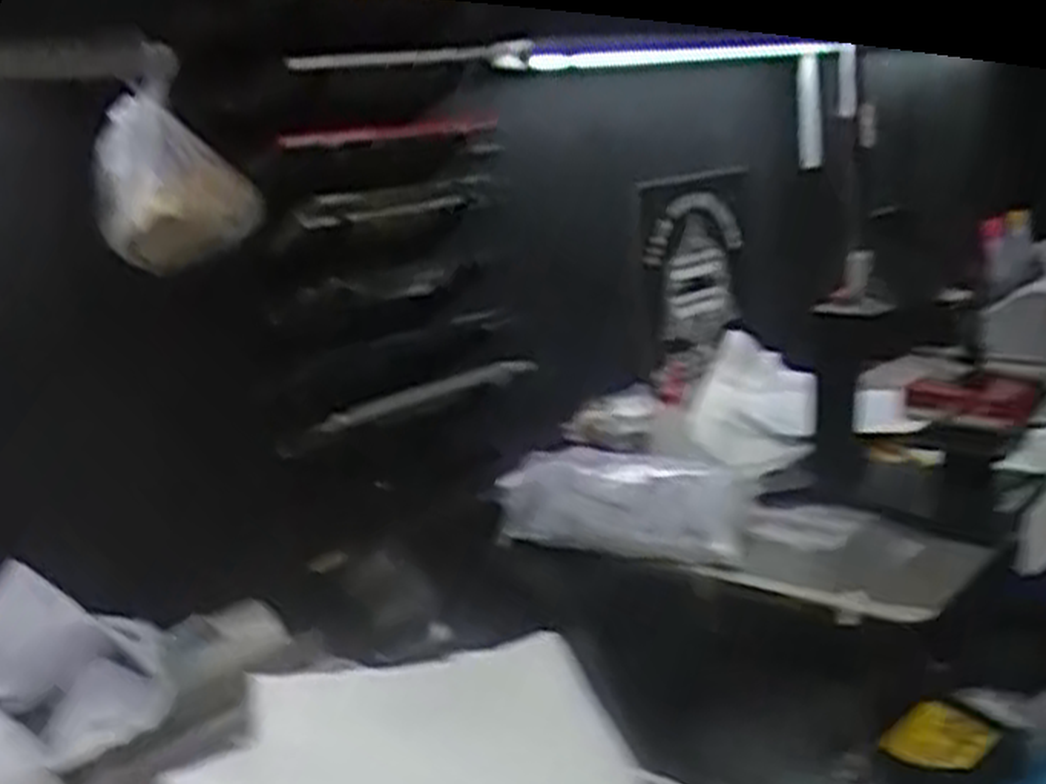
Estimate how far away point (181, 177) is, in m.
1.102
